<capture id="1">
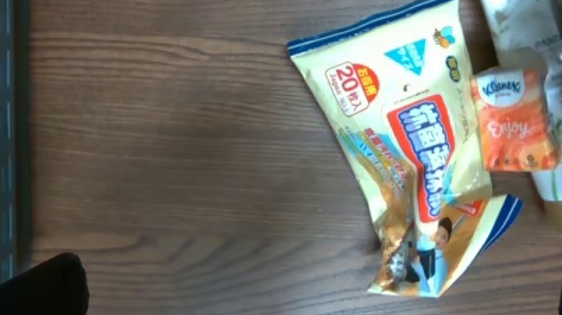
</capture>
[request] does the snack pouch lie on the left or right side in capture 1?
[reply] Right.
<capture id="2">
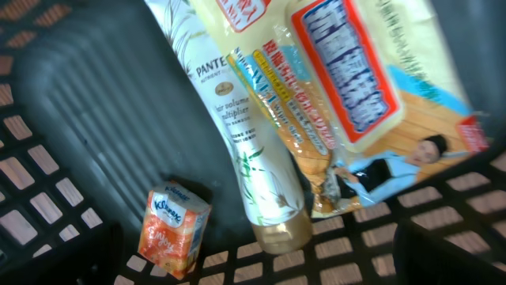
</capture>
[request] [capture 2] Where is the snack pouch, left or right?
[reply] Left.
